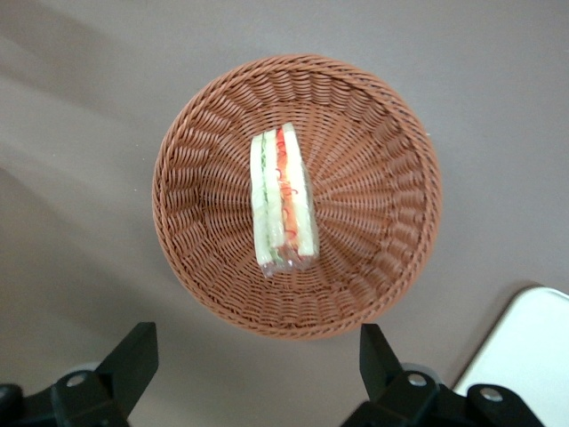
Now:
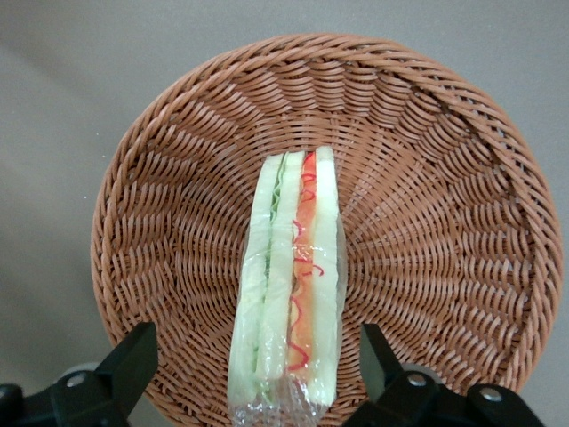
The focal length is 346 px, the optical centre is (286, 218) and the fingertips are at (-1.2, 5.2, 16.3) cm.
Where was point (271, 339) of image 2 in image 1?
[274, 227]
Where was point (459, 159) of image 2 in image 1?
[370, 115]
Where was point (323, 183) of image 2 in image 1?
[289, 144]
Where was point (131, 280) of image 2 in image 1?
[181, 234]
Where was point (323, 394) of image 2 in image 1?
[307, 249]
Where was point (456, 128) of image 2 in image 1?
[362, 97]
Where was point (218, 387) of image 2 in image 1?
[249, 296]
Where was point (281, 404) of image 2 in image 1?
[286, 258]
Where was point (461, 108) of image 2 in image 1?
[360, 85]
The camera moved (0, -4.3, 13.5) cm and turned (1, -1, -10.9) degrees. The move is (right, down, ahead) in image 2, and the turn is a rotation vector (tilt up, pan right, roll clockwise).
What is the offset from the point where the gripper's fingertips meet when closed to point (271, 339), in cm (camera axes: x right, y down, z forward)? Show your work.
In image 1: (274, 227)
Lens distortion: small
Corrected for the turn = (274, 227) rotated by (-1, 1, 10.9) degrees = (278, 231)
Disparity in y = 231 − 339 = -108 px
Pixels from centre = 231 − 218 = 13 px
Depth = (focal length × move down − pixels from centre × move ahead) / disparity = (346 × (-4.3) − 13 × 13.5) / (-108) = (-1487.8 − 175.5) / (-108) = -1663.3 / (-108) = 15.4 cm
Right of the camera = (x − centre x) × depth / focal length = (271 − 286) × 15.4 / 346 = -0.7 cm
Down from the camera = (y − centre y) × depth / focal length = (339 − 218) × 15.4 / 346 = 5.4 cm
From the fingertips = (right, down, depth) − fingertips = (-0.7, 5.4, 15.4) − (-1.2, 5.2, 16.3) = (0.5, 0.2, -0.9) cm
Between the fingers? yes
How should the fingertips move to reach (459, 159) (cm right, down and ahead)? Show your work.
In image 1: (370, 115)
Lens distortion: small
Corrected for the turn = (370, 115) rotated by (-1, 1, 10.9) degrees = (393, 139)
Disparity in x = 393 − 459 = -66 px
Pixels from centre = 393 − 286 = 107 px
Depth = (focal length × move right − pixels from centre × move ahead) / disparity = (346 × 0 − 107 × 13.5) / (-66) = (0 − 1444.5) / (-66) = -1444.5 / (-66) = 21.9 cm
Right of the camera = (x − centre x) × depth / focal length = (459 − 286) × 21.9 / 346 = 10.9 cm
Down from the camera = (y − centre y) × depth / focal length = (159 − 218) × 21.9 / 346 = -3.7 cm
From the fingertips = (right, down, depth) − fingertips = (10.9, -3.7, 21.9) − (-1.2, 5.2, 16.3) = (12.1, -8.9, 5.6) cm
Between the fingers? no
